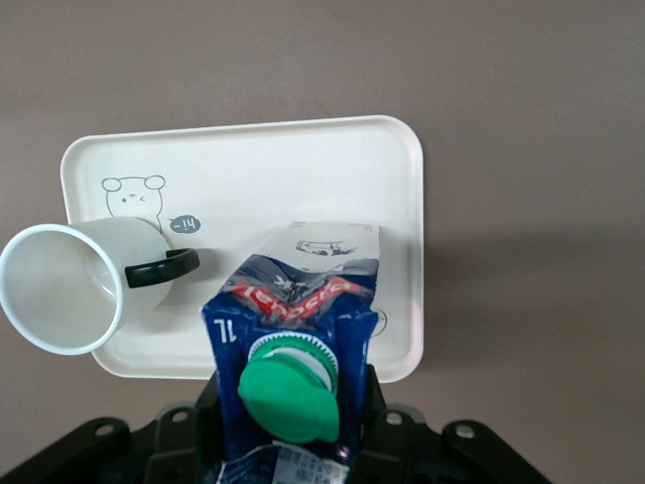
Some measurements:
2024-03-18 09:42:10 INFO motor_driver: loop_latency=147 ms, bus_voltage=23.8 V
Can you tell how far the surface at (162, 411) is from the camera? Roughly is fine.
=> 12 cm
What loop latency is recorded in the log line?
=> 147 ms
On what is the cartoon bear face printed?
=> The cartoon bear face is printed on the white tray.
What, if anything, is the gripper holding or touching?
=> The gripper is holding a blue and white package with a green cap.
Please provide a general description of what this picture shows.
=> The picture shows a black gripper holding a blue and white package with a green cap above a white tray, with a white mug with a black handle lying on its side at the left, on a plain brownish-grey surface.
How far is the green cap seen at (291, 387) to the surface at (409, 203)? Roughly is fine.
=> 22 cm
